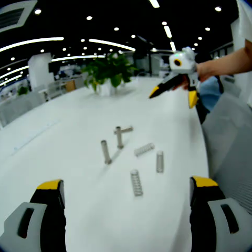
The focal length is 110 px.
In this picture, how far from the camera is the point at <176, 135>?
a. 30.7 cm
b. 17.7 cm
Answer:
a
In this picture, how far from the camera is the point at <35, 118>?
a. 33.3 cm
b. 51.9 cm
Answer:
b
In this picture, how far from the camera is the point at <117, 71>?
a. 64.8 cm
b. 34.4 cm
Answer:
a
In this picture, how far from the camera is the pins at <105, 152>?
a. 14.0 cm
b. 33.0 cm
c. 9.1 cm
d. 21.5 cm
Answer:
d
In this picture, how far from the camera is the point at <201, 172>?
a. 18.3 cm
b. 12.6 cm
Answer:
a
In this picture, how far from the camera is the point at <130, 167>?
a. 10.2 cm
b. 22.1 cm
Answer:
b
